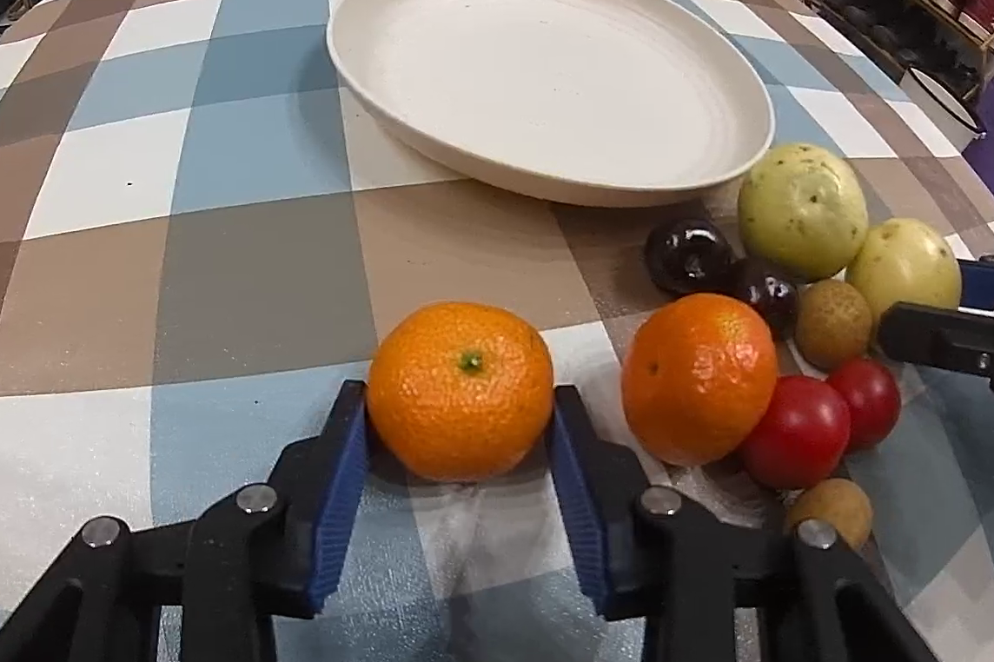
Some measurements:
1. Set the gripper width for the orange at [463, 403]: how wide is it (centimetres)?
Something like 3.9 centimetres.
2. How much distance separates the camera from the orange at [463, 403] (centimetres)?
I'd estimate 10.1 centimetres.
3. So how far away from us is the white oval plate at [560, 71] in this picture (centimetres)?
23.6 centimetres from the camera.
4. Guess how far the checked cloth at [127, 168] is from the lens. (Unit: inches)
Its depth is about 7.0 inches.
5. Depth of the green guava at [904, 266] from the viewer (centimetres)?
12.7 centimetres or so.
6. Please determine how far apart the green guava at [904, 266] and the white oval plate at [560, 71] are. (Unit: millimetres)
Close to 170 millimetres.
